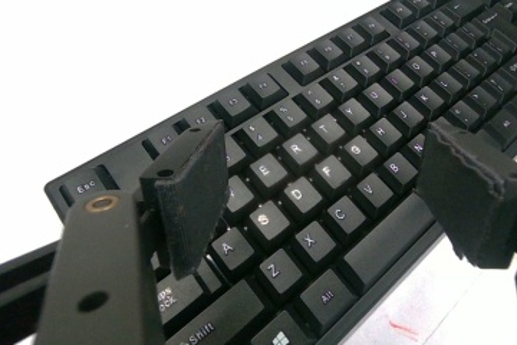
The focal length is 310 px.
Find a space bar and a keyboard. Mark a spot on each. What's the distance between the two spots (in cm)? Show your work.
Space bar: at (382, 247), depth ≈ 13.5 cm
Keyboard: at (478, 65), depth ≈ 19.4 cm
Offset in the image plane ≈ 12.5 cm
Depth offset = 19.4 − 13.5 = 5.9 cm
Distance = √(offset in the image plane² + depth offset²) = √(12.5² + 5.9²) = 13.8 cm
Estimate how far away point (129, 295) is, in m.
0.051
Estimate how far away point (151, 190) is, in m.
0.075
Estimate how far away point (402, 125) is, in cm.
16.5
